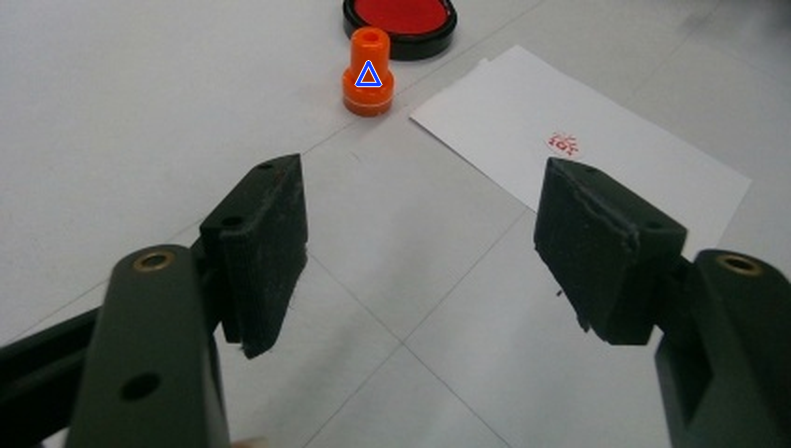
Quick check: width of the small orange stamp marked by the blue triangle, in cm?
2.3cm
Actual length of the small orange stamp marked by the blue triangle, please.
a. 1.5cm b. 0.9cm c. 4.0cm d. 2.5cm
c
